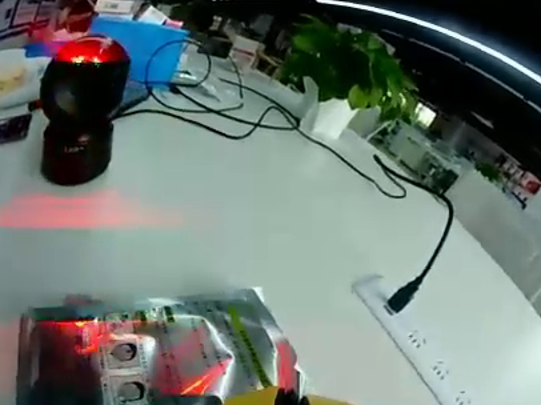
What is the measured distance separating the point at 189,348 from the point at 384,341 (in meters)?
0.172

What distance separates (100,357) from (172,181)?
21.3 cm

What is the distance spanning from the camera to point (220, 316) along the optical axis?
0.152m

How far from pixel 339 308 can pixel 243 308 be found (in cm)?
10.7

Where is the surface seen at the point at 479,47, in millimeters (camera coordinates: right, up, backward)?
(2587, 2271, -2581)

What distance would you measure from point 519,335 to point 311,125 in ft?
2.196

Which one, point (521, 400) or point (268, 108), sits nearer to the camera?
point (521, 400)

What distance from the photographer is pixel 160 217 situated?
9.53 inches

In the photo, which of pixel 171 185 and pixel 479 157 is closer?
pixel 171 185

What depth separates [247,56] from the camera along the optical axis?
1145 millimetres

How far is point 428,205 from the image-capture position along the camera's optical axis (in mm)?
633

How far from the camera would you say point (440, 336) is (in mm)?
242

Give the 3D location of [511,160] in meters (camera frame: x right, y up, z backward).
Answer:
(4.191, 1.013, -3.683)

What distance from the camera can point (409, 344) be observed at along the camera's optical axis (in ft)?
0.715

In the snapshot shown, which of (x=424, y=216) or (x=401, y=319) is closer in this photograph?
(x=401, y=319)

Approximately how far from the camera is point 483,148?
404.8 cm

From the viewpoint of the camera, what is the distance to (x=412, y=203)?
0.584 metres

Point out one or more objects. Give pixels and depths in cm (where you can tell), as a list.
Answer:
- power strip (449, 375): 19.8 cm
- white table (263, 221): 29.7 cm
- scanner (76, 95)
- potted plant (349, 68): 56.9 cm
- blue box (136, 41): 46.9 cm
- flat silver foil pack (129, 388): 10.2 cm
